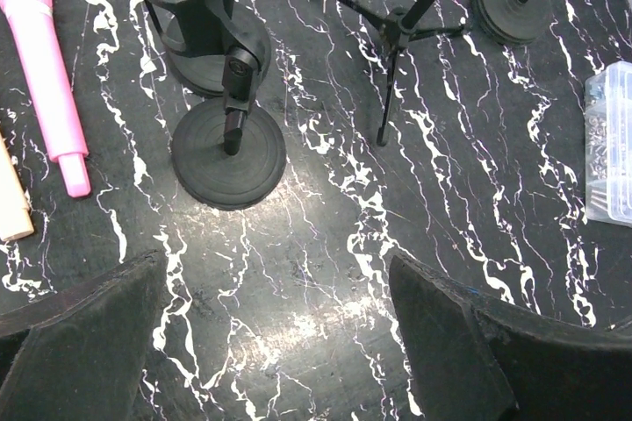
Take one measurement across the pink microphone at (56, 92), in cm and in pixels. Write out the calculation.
True size: about 3.4 cm
Edge pixels: (32, 101), (71, 88)
Apparent size = sqrt((71 - 32)^2 + (101 - 88)^2) = 41 px
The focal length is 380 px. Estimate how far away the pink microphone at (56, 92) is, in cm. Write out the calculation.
Distance = focal length * true size / apparent size = 380 * 3.4 / 41 = 31.5 cm
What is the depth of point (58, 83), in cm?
33.8
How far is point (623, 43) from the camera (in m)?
0.535
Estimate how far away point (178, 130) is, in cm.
37.2
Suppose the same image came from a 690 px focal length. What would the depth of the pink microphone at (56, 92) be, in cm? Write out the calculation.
Distance = focal length * true size / apparent size = 690 * 3.4 / 41 = 57.2 cm
